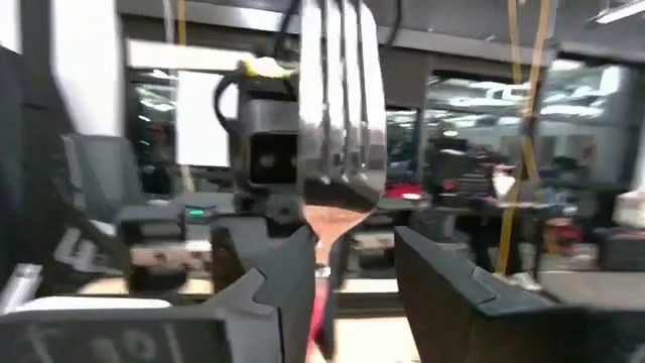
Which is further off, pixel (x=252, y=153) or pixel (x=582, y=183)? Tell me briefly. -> Comparing how far pixel (x=252, y=153) and pixel (x=582, y=183) are from the camera, the farther is pixel (x=582, y=183).
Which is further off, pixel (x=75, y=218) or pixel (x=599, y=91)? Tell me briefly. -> Comparing how far pixel (x=75, y=218) and pixel (x=599, y=91) are from the camera, the farther is pixel (x=599, y=91).
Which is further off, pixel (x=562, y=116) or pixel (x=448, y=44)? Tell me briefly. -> Comparing how far pixel (x=562, y=116) and pixel (x=448, y=44) are from the camera, the farther is pixel (x=562, y=116).
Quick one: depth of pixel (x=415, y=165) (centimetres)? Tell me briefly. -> Pixel (x=415, y=165) appears at a camera distance of 375cm.
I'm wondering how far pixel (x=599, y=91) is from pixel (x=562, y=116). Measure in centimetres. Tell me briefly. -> A string stretched from pixel (x=562, y=116) to pixel (x=599, y=91) would measure 61cm.
